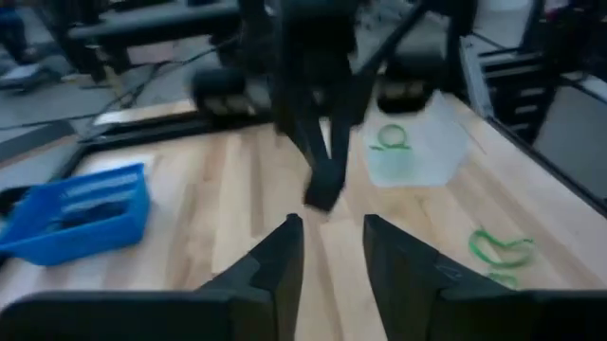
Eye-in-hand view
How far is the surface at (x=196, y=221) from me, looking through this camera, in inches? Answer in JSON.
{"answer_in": 16.3}
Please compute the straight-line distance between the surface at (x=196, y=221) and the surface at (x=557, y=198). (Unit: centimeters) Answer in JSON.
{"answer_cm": 45.7}
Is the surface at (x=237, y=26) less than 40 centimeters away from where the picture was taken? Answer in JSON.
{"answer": false}
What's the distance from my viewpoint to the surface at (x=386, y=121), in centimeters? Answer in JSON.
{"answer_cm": 54.3}
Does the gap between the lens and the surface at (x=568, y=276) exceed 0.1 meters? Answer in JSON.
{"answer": true}
